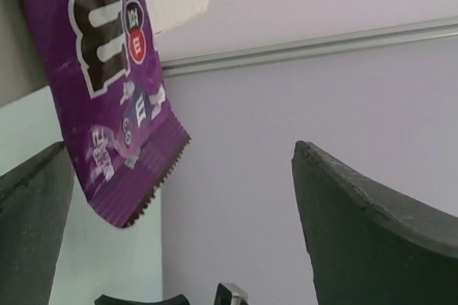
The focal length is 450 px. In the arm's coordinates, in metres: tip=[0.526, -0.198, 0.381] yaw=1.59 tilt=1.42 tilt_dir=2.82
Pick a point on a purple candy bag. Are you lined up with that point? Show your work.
Purple candy bag: pixel (97, 24)
Going straight down, the gripper lands at: (158, 152)
Gap right in the picture ≈ -0.046 m
Gap up in the picture ≈ 0.026 m
Picture right, in the arm's axes = (cos(yaw), sin(yaw)) = (cos(1.59), sin(1.59)) = (-0.019, 1.000)
Picture up, in the arm's axes = (-sin(yaw), cos(yaw)) = (-1.000, -0.019)
Move = gap right · picture right + gap up · picture up = -0.046 · (-0.019, 1.000) + 0.026 · (-1.000, -0.019) = (-0.025, -0.046) m
New position = tip + move = (0.526, -0.198) + (-0.025, -0.046) = (0.501, -0.244) m
Distance to move = √((-0.025)² + (-0.046)²) = 0.052 m
Lined up (within 0.02 m)? 0.052 ≥ 0.02, so no
